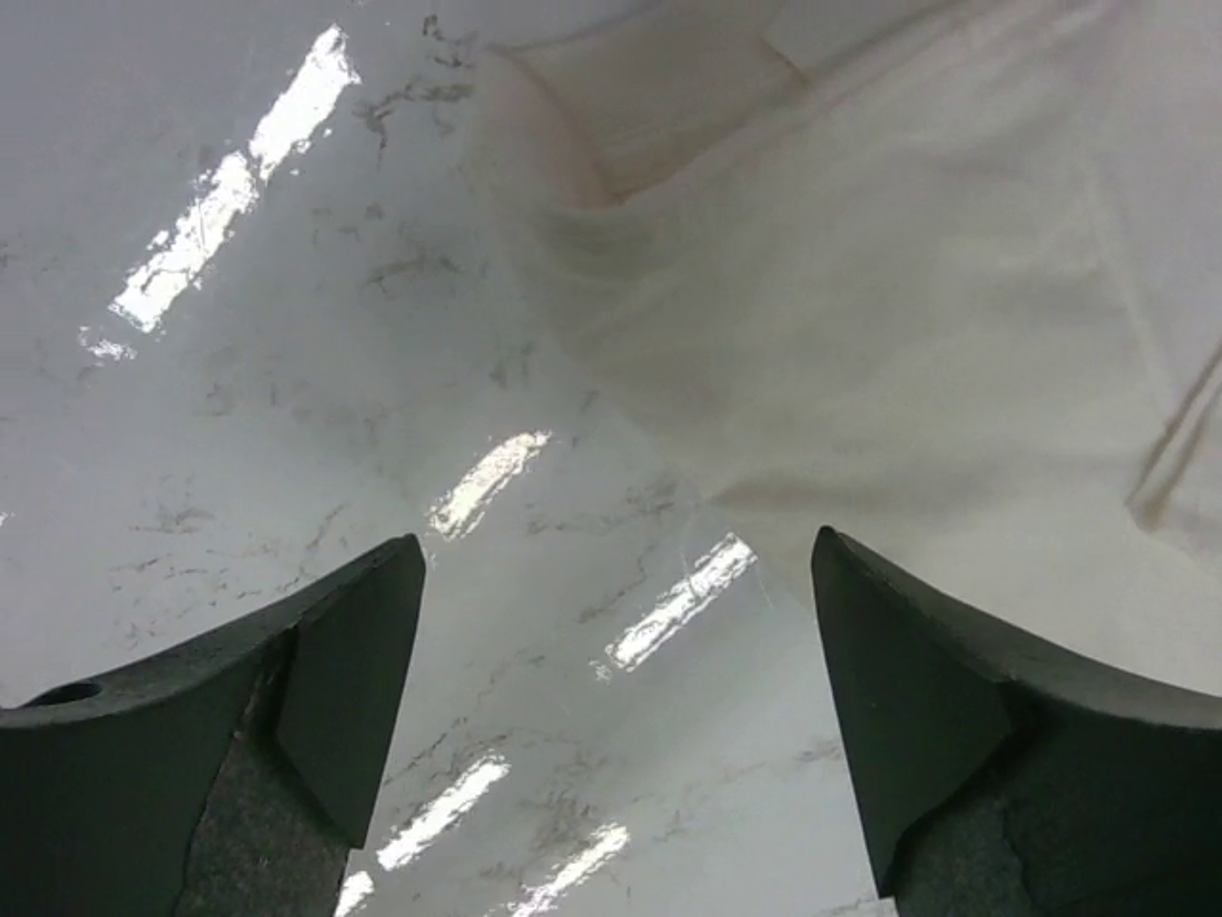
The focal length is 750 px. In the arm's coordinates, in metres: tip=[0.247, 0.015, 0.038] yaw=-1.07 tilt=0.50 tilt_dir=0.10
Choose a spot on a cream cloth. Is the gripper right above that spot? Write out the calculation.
Cream cloth: at (898, 287)
Where the gripper would land: (585, 483)
Error right in the image ≈ 0.074 m
Error up in the image ≈ 0.044 m
Image right, in the arm's axes = (cos(yaw), sin(yaw)) = (cos(-1.07), sin(-1.07)) = (0.480, -0.877)
Image up, in the arm's axes = (-sin(yaw), cos(yaw)) = (0.877, 0.480)
Move = error right × image right + error up × image up = 0.074 × (0.480, -0.877) + 0.044 × (0.877, 0.480) = (0.074, -0.044) m
Goal = tip + move = (0.247, 0.015) + (0.074, -0.044) = (0.321, -0.029) m
Length of the move = √(0.074² + (-0.044)²) = 0.086 m
Lined up (within 0.02 m)? 0.086 ≥ 0.02, so no
